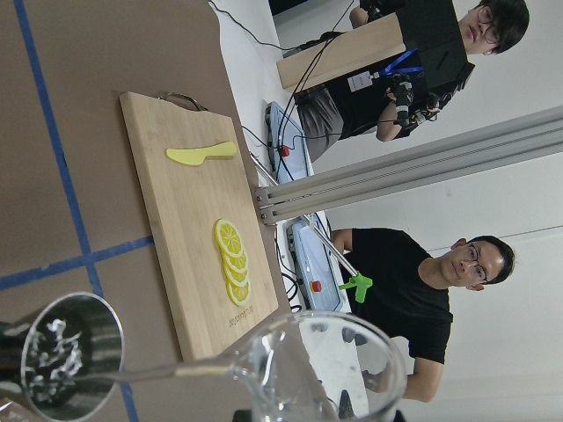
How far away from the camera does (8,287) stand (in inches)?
12.31

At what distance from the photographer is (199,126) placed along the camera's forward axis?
582 mm

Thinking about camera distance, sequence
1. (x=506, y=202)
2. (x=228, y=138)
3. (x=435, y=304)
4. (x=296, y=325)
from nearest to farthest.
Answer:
(x=296, y=325), (x=228, y=138), (x=435, y=304), (x=506, y=202)

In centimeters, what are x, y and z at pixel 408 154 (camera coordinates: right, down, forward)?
(19.2, -8.4, 62.1)

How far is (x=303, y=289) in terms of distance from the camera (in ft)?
3.458

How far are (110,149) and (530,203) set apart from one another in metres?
2.387

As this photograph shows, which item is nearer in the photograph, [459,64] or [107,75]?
[107,75]

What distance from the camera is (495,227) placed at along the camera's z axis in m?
2.333

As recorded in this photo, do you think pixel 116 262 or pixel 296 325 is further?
pixel 116 262

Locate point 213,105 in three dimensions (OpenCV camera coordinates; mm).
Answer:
(-114, -171, 672)

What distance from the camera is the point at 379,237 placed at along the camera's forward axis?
1.709 metres

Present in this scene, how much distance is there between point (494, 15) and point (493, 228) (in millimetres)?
1332

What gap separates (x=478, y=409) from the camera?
2.323 meters

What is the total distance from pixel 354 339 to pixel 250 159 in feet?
1.878

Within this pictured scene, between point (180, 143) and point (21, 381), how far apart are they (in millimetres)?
425

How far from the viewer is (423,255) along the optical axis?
5.430 feet

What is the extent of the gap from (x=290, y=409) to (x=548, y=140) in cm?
56.4

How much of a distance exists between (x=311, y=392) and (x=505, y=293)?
258.2cm

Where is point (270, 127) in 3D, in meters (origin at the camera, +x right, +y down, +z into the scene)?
(-0.033, -0.224, 1.116)

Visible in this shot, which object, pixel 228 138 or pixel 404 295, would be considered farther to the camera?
pixel 404 295

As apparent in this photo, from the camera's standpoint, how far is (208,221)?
548 mm

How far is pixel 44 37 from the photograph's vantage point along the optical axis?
399 millimetres

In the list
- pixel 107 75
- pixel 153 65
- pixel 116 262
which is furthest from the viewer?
pixel 153 65
